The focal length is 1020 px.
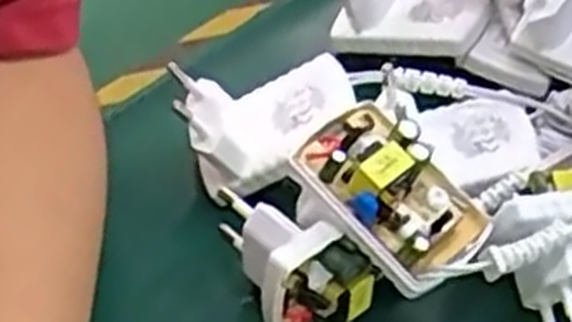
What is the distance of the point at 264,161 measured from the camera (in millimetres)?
354

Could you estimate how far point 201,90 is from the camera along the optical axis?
357 millimetres

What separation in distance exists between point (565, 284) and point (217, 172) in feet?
0.403

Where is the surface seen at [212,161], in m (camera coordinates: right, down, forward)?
(-0.025, 0.000, 0.352)

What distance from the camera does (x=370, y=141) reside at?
31.4 cm

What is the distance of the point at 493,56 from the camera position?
1.317 feet

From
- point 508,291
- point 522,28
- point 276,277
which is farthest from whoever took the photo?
point 522,28

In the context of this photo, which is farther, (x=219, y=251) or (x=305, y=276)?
(x=219, y=251)

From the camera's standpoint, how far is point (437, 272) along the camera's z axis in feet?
0.976

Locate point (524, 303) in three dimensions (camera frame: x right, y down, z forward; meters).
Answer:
(0.078, 0.047, 0.336)

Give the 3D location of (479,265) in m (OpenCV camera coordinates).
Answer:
(0.056, 0.030, 0.297)

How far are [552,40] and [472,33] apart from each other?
0.030 metres

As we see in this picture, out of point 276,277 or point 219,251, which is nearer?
point 276,277

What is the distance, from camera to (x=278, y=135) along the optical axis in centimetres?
35.8

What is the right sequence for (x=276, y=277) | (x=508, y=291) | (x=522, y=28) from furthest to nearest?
(x=522, y=28) > (x=508, y=291) > (x=276, y=277)

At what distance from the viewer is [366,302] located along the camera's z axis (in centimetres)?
32.2

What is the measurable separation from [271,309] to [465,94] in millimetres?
112

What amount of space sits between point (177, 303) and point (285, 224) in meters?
0.050

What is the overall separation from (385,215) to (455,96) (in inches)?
3.19

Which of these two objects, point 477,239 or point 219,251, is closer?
point 477,239

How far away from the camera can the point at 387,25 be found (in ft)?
1.352

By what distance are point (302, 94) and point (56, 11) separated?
92 millimetres

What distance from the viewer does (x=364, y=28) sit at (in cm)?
40.8
